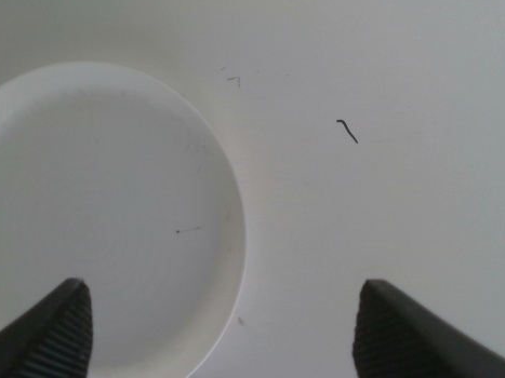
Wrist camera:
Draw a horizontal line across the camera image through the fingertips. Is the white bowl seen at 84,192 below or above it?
Above.
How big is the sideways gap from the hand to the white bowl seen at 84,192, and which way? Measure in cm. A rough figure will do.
Left: 7 centimetres.
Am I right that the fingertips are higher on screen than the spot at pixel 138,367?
Yes.
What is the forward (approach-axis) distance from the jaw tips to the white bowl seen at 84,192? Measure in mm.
165 millimetres.
